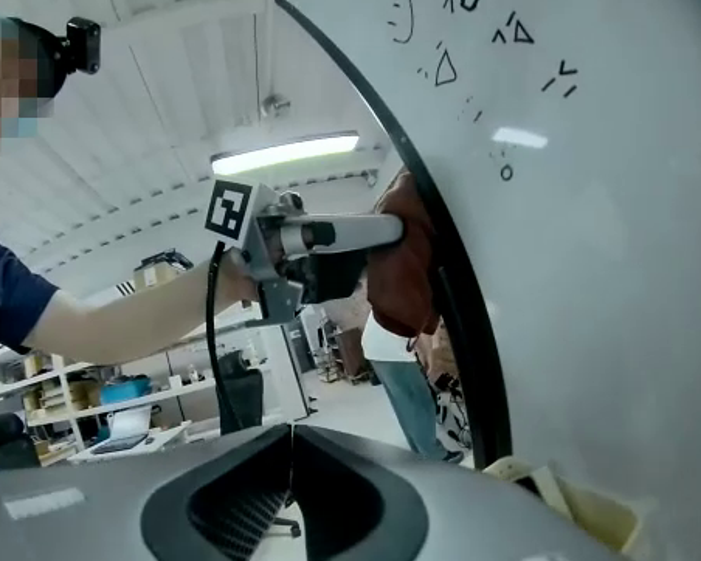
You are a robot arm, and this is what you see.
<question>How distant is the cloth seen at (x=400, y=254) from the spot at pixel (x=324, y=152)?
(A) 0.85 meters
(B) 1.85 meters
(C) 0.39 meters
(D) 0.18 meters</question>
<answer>B</answer>
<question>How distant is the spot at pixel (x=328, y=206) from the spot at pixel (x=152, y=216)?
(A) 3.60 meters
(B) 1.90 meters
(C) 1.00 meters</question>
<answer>B</answer>
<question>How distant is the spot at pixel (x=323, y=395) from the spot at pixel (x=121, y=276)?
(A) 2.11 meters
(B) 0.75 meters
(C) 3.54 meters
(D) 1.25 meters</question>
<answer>C</answer>
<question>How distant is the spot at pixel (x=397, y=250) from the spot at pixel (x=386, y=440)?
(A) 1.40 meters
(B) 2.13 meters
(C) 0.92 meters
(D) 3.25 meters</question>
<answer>B</answer>
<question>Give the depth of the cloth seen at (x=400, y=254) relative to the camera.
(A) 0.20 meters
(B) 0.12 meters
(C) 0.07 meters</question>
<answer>A</answer>
